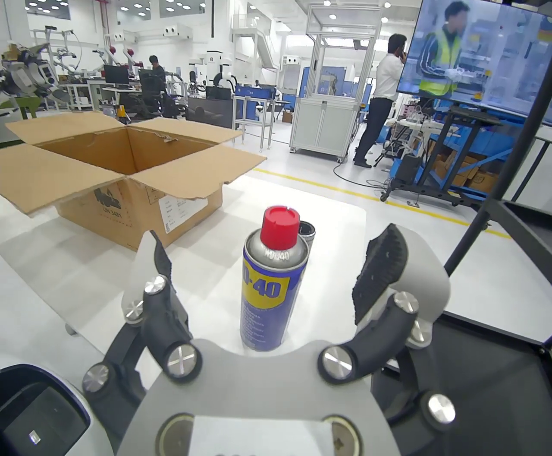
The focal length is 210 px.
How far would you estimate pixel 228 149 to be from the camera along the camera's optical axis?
44.3cm

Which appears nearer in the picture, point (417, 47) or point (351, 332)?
point (351, 332)

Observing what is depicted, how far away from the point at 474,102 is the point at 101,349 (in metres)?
2.873

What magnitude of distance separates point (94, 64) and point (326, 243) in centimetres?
789.4

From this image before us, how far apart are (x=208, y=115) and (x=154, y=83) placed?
1.282 metres

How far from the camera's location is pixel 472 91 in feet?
5.528

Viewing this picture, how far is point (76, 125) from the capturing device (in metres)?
0.478

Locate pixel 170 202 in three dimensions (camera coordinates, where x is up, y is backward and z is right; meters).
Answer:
(0.034, -0.379, -0.182)

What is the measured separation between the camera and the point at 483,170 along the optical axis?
2308 millimetres

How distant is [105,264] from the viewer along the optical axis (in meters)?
0.356

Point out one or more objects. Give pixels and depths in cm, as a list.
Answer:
- spray can (272, 285): 18.8 cm
- dark cylinder (307, 230): 39.5 cm

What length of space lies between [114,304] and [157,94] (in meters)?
5.055

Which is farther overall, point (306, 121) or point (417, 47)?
point (306, 121)

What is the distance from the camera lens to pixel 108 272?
13.54 inches

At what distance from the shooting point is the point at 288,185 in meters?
2.395

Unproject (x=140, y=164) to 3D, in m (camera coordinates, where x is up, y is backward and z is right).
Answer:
(0.165, -0.593, -0.375)

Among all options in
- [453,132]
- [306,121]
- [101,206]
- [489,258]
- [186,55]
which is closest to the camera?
[101,206]

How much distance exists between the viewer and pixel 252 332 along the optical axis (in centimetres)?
24.1
